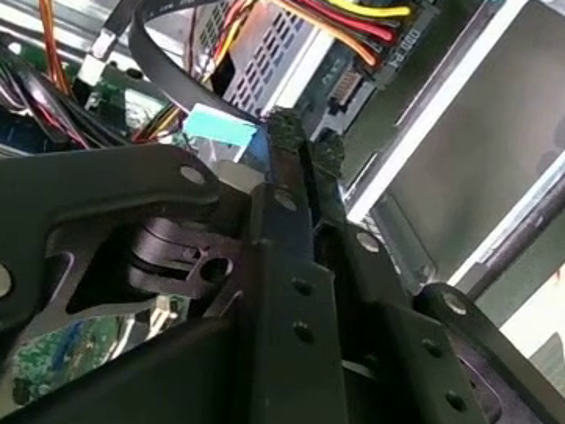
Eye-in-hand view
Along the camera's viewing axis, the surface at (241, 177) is 130 mm out.
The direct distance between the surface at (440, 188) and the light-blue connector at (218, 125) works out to 136 mm.
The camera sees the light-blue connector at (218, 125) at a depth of 157 mm.
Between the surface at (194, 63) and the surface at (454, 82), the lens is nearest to the surface at (454, 82).
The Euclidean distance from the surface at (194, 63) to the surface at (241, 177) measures 145 mm.
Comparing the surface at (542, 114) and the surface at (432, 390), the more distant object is the surface at (542, 114).
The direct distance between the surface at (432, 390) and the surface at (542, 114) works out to 169 mm.
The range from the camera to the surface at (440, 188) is 264 mm.
